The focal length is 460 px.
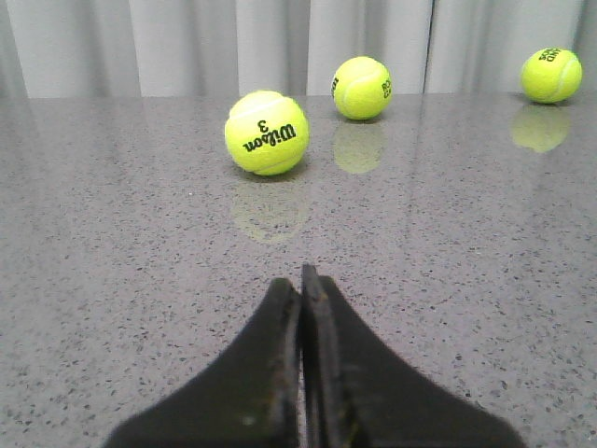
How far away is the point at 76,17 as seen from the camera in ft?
1.94

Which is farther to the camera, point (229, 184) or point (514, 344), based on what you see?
point (229, 184)

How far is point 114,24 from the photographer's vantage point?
60.2 cm

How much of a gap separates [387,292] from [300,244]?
0.225ft

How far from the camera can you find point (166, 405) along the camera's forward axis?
0.06m

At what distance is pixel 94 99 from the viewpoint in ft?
2.13

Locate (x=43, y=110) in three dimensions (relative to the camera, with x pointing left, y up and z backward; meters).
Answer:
(0.331, 0.120, -0.598)

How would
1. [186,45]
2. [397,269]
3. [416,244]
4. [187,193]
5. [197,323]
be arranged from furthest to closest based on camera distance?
[186,45] > [187,193] > [416,244] > [397,269] > [197,323]

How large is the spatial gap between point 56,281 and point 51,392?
0.08m

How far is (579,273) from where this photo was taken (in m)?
0.25

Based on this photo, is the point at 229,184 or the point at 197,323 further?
the point at 229,184

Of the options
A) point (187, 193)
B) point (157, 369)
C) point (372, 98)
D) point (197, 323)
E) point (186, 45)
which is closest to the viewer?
point (157, 369)

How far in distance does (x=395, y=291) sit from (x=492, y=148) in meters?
0.25

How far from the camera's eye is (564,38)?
24.25 inches

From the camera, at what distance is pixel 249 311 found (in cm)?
23.2

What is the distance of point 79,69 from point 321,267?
520 mm

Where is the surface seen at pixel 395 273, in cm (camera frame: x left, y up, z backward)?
(-5.5, -3.9, -25.9)

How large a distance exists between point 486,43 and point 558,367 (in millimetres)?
544

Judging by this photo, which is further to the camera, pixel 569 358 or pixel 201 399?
pixel 569 358

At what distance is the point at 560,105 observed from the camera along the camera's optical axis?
0.56m

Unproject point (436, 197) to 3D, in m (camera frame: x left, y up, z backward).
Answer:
(-0.103, 0.004, -0.344)

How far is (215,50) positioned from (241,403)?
0.61m

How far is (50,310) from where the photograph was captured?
9.31 inches
